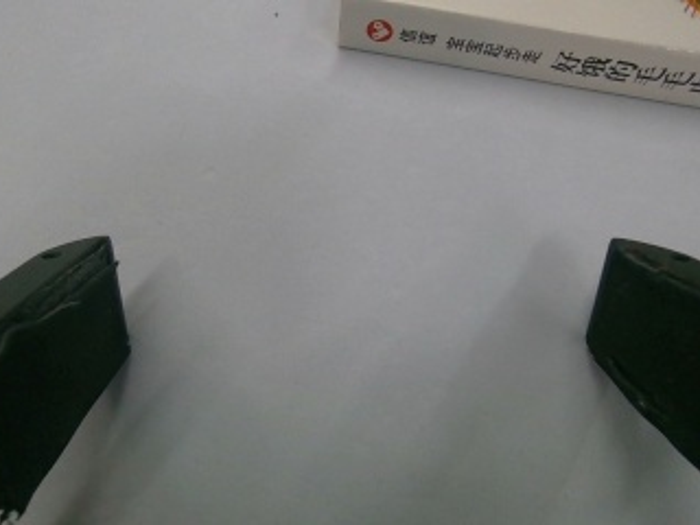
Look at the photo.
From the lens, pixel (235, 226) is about 104 mm away.
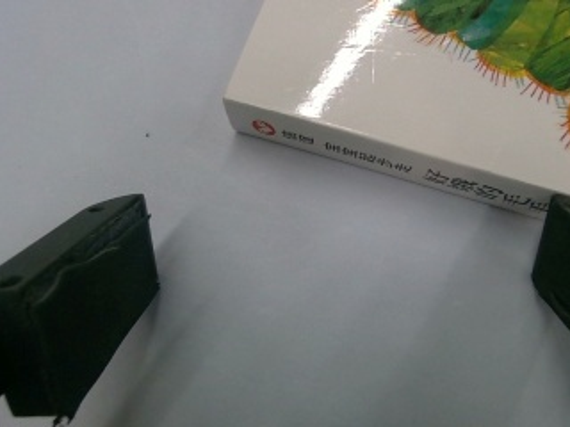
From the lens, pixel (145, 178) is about 109 mm away.
